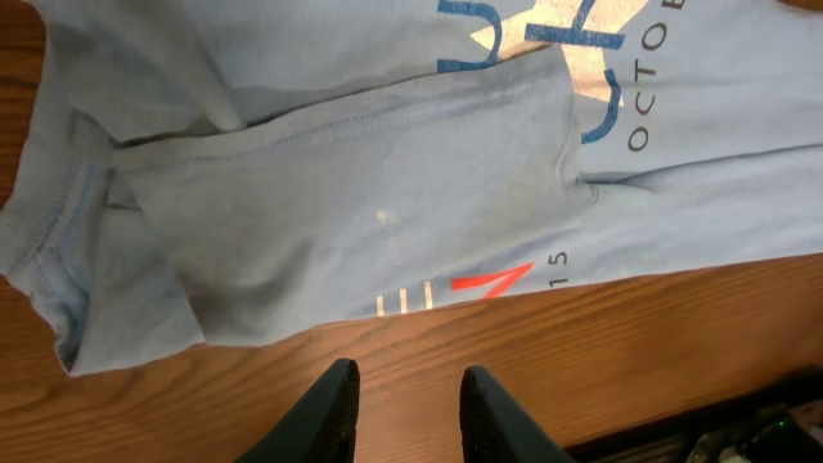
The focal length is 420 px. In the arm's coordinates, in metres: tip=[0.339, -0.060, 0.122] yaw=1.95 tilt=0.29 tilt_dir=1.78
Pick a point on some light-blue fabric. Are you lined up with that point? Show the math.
Light-blue fabric: at (284, 180)
Where the gripper would land: (337, 175)
Error right in the image ≈ -0.025 m
Error up in the image ≈ -0.001 m
Image right, in the arm's axes = (cos(yaw), sin(yaw)) = (cos(1.95), sin(1.95)) = (-0.370, 0.929)
Image up, in the arm's axes = (-sin(yaw), cos(yaw)) = (-0.929, -0.370)
Move = error right × image right + error up × image up = -0.025 × (-0.370, 0.929) + (-0.001) × (-0.929, -0.370) = (0.010, -0.023) m
Goal = tip + move = (0.339, -0.060) + (0.010, -0.023) = (0.349, -0.083) m
Length of the move = √(0.010² + (-0.023)²) = 0.025 m
Lined up (within 0.02 m)? 0.025 ≥ 0.02, so no
